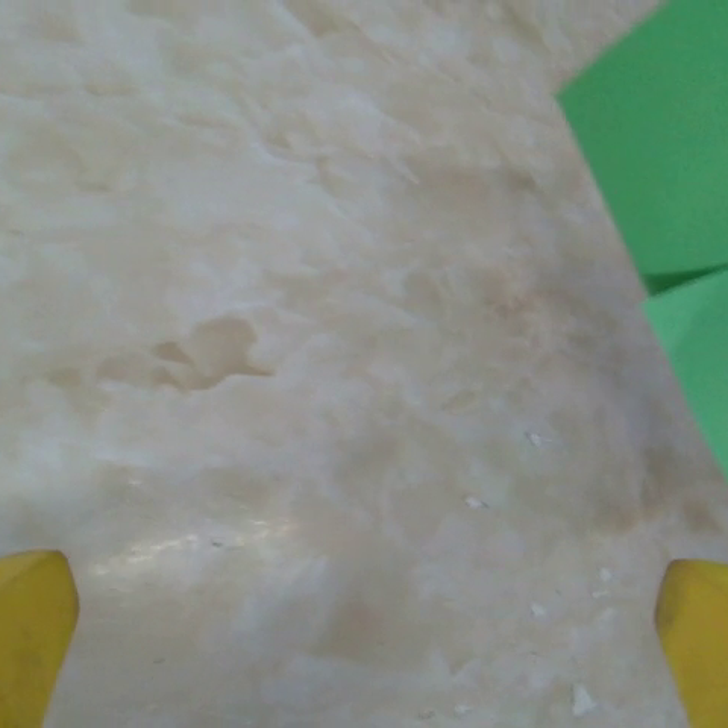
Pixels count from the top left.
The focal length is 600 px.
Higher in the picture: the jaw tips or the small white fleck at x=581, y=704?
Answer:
The jaw tips.
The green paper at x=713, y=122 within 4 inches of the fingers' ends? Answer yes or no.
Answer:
No.
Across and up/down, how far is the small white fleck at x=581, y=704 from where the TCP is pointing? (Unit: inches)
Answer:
3.7 right and 6.8 down
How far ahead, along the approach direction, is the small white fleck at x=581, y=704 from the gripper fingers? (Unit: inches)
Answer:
3.9
